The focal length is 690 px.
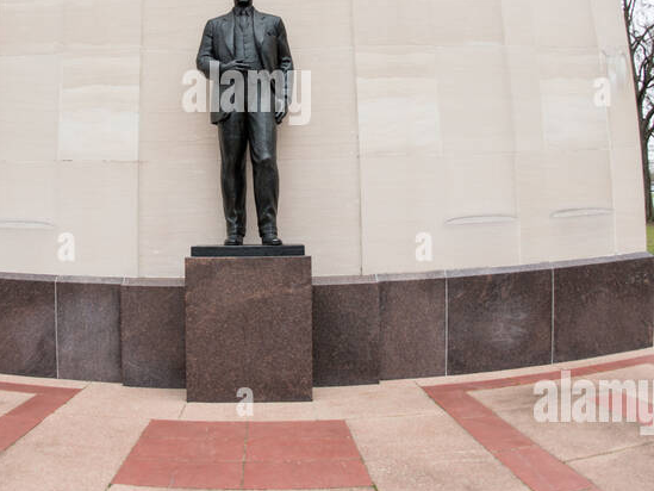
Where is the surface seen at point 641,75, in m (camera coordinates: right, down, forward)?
(15.21, -8.48, 35.06)

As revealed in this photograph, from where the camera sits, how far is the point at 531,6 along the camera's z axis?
9029 mm

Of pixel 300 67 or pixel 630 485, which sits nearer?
pixel 630 485

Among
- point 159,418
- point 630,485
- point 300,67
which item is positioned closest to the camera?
point 630,485

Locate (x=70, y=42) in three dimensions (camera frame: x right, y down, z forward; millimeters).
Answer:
(-3100, -2450, 7844)

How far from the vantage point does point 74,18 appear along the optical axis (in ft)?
25.7

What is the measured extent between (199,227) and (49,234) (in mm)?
1810

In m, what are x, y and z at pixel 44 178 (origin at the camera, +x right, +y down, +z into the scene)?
(-3.42, -0.81, 8.03)

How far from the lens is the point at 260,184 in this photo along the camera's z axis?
7.41 meters

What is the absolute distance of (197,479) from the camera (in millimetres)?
5439

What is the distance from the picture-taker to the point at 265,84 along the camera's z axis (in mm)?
7232

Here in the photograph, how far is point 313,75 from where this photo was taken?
8.10m

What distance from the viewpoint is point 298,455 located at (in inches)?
235

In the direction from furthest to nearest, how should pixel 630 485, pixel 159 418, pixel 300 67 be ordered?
pixel 300 67, pixel 159 418, pixel 630 485

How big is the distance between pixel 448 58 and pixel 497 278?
8.84ft

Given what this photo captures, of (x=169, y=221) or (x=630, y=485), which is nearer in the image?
(x=630, y=485)

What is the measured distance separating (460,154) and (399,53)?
56.8 inches

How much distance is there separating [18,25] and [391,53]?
464 cm

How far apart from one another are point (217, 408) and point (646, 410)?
13.4 ft

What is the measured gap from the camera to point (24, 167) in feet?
26.4

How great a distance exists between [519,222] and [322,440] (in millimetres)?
4074

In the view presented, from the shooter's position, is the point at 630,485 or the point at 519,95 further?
the point at 519,95

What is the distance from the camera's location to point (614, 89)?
31.8ft
